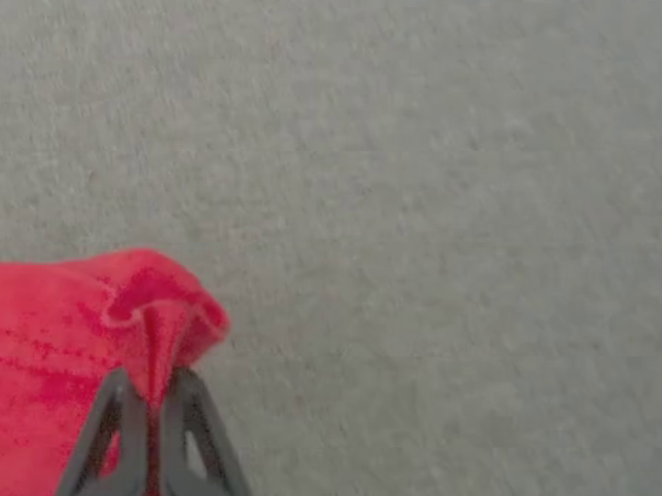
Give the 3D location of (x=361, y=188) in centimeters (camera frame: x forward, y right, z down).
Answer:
(21.6, 0.8, -1.7)

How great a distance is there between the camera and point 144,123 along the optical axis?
8.75 inches

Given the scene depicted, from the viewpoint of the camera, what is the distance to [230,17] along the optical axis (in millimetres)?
253

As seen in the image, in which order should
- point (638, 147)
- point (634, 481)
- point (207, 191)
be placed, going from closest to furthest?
point (634, 481), point (207, 191), point (638, 147)

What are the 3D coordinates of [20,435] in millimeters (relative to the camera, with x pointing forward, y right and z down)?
(155, -73, 45)

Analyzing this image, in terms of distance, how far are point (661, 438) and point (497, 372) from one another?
4.0cm

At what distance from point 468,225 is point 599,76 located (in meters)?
0.078

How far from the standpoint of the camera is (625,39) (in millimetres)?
267

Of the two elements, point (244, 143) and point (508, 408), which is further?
point (244, 143)

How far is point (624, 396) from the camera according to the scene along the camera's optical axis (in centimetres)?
19.4

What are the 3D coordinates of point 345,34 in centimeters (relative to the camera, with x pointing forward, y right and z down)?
(25.2, 0.4, -7.2)

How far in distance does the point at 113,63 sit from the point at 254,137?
60 millimetres

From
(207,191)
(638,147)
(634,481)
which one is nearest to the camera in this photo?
(634,481)

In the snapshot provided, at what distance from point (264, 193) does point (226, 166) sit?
1.5 centimetres

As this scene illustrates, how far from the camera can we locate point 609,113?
24.6 cm

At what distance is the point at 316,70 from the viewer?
0.241 m

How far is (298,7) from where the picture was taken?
0.258 m

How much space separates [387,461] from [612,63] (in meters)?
0.158

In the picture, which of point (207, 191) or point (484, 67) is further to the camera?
point (484, 67)

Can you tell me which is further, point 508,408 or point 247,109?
point 247,109

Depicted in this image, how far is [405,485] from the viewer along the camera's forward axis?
6.81 inches

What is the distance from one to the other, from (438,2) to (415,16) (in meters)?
0.012

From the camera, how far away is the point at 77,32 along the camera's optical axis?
0.805 ft
